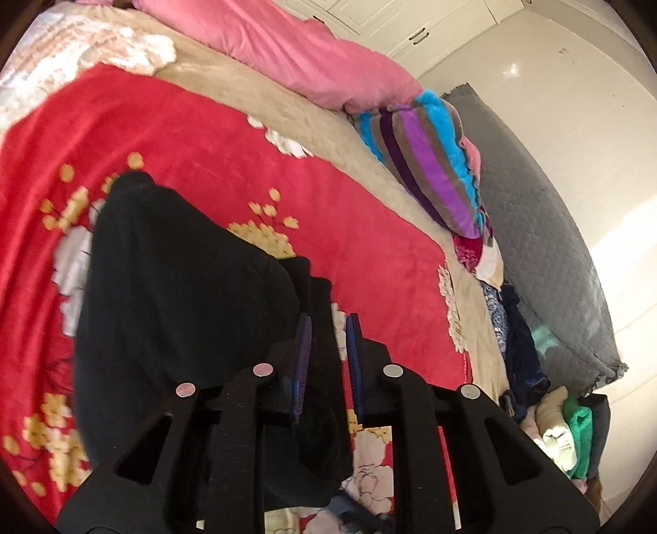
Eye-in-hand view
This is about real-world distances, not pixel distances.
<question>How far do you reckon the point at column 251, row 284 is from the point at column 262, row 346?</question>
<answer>About 4.3 centimeters</answer>
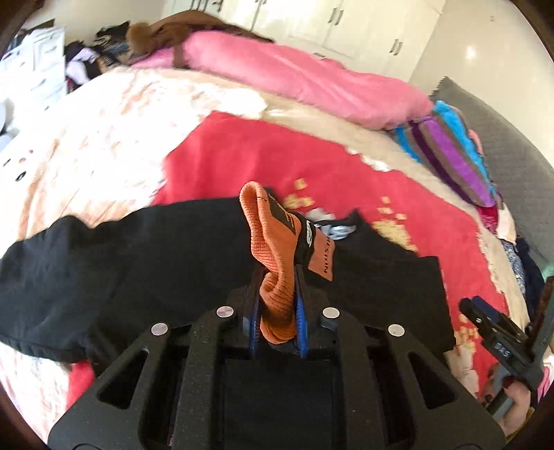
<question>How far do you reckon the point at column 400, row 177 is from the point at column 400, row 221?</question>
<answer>About 14.6 centimeters</answer>
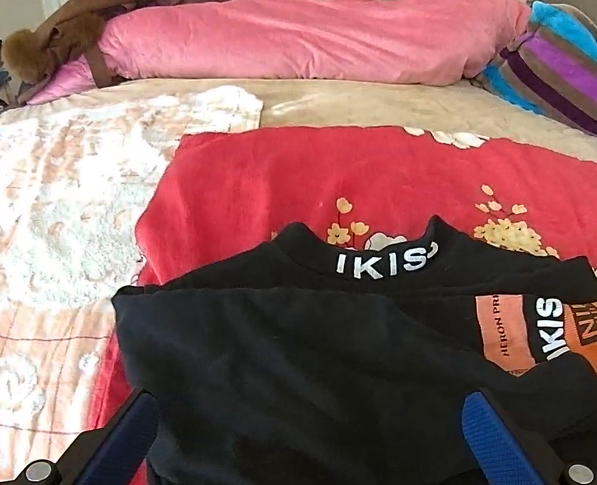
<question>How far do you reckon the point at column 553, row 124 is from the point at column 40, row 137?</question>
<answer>About 101.7 centimeters</answer>
